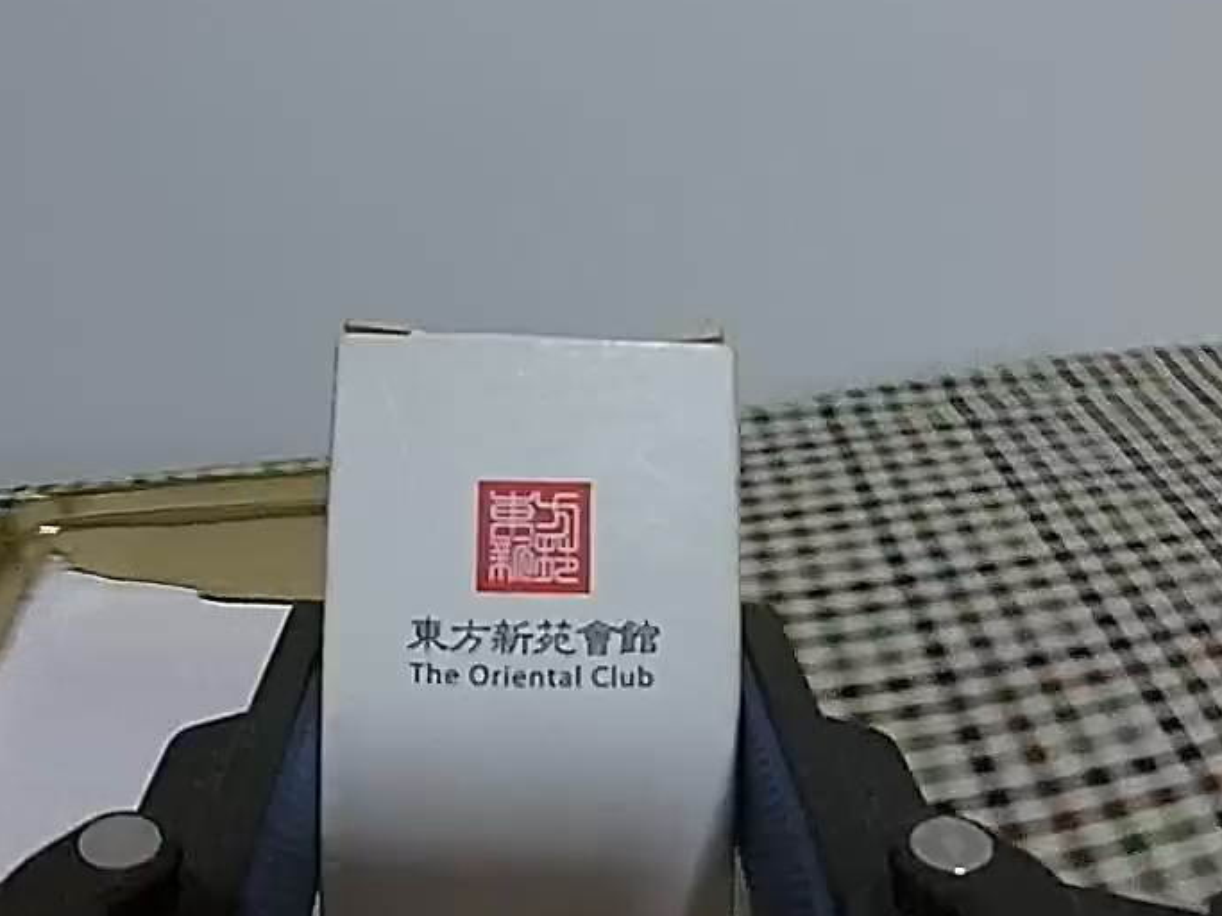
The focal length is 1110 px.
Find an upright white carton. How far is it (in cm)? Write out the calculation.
Location: (532, 725)
Opposite edges: (322, 710), (737, 716)
Apparent size = √((737 − 322)² + (716 − 710)²) = 415 px
Actual size ≈ 4.1 cm
Depth = focal length × actual size / apparent size = 1110 × 4.1 / 415 = 11.0 cm
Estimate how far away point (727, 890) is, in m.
0.099
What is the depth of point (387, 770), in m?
0.100
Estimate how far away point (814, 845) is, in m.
0.082
